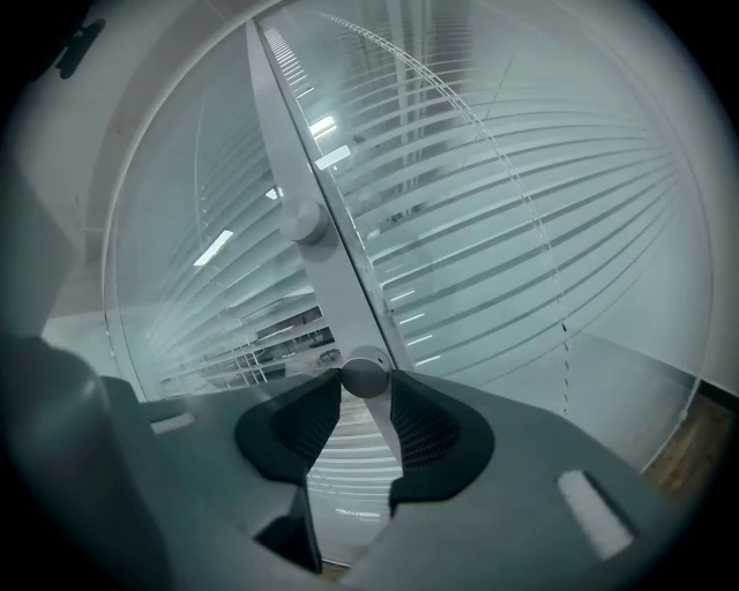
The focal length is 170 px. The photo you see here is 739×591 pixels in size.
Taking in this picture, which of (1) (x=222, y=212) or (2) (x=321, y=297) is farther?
(1) (x=222, y=212)

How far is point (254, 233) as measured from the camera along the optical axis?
15.0 centimetres

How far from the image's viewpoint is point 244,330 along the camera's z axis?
0.587ft

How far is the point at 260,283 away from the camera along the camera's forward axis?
159 mm

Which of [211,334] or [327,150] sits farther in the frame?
[211,334]

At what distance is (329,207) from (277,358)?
163mm

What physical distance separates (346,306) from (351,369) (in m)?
0.041

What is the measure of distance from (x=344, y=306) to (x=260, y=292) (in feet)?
0.348

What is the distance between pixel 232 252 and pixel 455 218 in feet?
0.725

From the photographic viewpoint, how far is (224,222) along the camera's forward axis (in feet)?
0.518

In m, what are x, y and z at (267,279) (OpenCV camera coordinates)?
(-0.101, -0.011, 0.157)

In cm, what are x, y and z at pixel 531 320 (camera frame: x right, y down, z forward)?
(13.8, 2.5, 11.6)

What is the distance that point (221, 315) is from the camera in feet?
0.594

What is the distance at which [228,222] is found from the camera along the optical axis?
0.157 meters

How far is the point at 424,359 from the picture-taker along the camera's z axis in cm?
14.1

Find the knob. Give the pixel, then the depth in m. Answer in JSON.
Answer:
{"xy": [364, 376], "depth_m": 0.104}

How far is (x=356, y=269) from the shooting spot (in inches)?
4.49

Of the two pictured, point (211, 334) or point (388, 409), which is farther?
point (211, 334)
